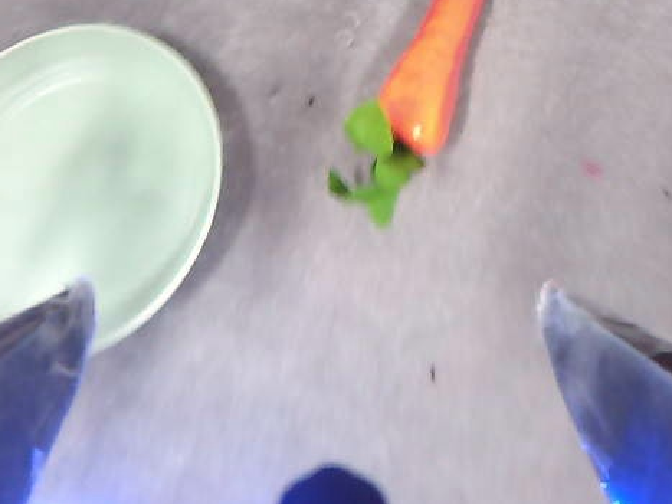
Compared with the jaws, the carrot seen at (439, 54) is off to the right.
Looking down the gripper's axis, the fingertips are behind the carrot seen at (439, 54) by 9.1 in.
